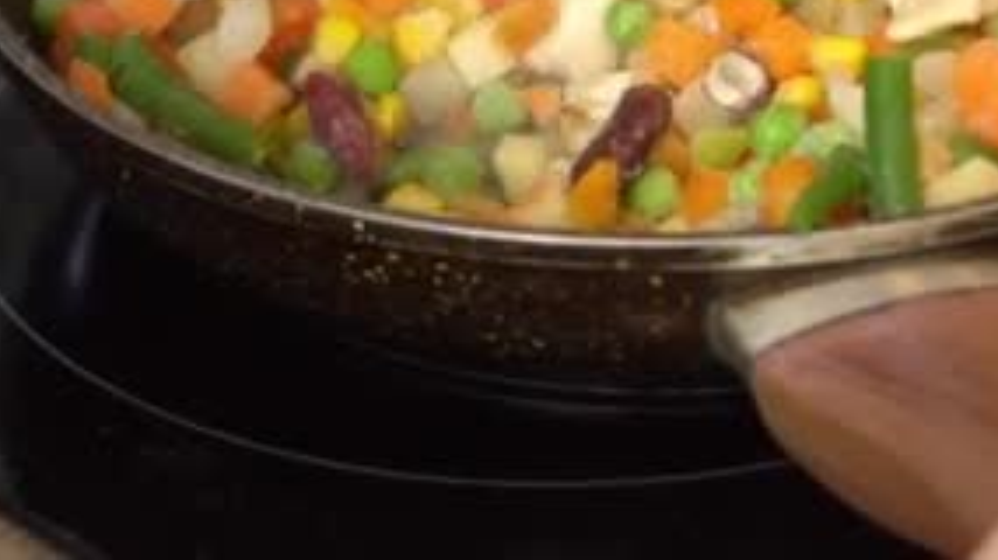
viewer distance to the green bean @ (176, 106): 92.7 cm
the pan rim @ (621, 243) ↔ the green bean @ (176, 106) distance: 13.9 cm
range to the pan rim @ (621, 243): 82.8 cm
